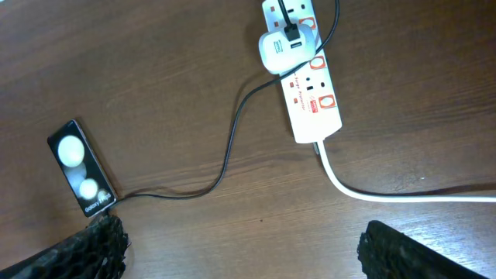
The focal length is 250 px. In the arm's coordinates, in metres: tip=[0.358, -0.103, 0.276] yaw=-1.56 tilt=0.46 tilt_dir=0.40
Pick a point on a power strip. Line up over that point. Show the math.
Power strip: at (307, 85)
Going straight down, the gripper lands at: (282, 161)
Gap right in the image ~ 0.034 m
Gap up in the image ~ 0.106 m
Image right, in the arm's axes = (cos(yaw), sin(yaw)) = (cos(-1.56), sin(-1.56)) = (0.011, -1.000)
Image up, in the arm's axes = (-sin(yaw), cos(yaw)) = (1.000, 0.011)
Move = gap right * image right + gap up * image up = 0.034 * (0.011, -1.000) + 0.106 * (1.000, 0.011) = (0.106, -0.033) m
New position = tip + move = (0.358, -0.103) + (0.106, -0.033) = (0.464, -0.136) m
Distance to move = sqrt(0.106**2 + (-0.033)**2) = 0.111 m
Lined up to begin with (within 0.02 m)? 0.111 >= 0.02, so no
